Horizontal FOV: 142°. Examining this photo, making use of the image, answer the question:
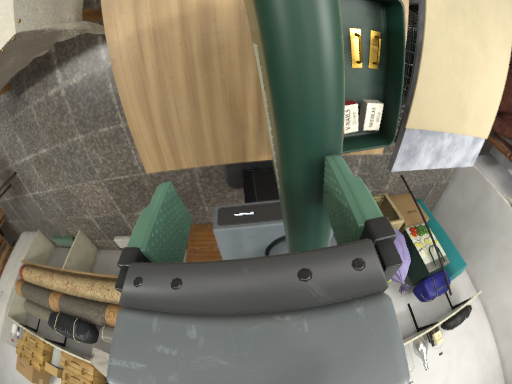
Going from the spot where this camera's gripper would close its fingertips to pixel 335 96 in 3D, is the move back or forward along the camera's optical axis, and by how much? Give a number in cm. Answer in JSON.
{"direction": "back", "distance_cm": 3.9}

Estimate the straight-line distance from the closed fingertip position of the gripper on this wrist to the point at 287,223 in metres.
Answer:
0.063

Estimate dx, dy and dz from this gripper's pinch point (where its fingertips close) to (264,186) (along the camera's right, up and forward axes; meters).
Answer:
(0.045, 0.026, 0.867)

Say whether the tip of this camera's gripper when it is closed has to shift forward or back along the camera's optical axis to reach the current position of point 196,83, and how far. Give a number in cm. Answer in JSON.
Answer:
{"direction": "forward", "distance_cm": 24.1}

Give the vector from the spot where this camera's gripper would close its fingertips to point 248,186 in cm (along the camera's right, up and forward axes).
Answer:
(-3.3, 2.7, 88.0)

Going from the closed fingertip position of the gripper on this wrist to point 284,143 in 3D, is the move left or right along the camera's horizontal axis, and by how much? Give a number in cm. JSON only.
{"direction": "right", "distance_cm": 2.0}

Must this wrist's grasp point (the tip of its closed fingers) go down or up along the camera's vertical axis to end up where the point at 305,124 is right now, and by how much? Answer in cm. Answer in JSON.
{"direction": "up", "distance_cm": 3.5}

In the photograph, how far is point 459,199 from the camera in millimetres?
1600

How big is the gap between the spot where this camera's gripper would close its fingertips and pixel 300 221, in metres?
0.052

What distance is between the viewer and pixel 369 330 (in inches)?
1.61

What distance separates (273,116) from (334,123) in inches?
1.41

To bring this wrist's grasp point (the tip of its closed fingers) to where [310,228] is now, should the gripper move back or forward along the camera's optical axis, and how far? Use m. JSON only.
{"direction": "forward", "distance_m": 0.029}

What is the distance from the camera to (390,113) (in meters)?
0.401

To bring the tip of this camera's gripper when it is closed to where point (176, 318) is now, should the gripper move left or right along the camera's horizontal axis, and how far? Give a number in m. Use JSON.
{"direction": "left", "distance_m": 0.021}

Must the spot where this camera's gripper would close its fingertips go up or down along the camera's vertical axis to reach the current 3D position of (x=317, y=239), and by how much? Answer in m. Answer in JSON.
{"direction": "down", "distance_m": 0.042}

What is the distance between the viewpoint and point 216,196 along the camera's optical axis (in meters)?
1.561

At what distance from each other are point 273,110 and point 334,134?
0.037 meters

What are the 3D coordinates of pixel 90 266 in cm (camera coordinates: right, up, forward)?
(-191.0, -86.0, 173.5)

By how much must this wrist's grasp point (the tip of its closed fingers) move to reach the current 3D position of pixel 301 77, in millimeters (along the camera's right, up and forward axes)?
(25, 53, -47)

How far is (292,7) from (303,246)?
177mm
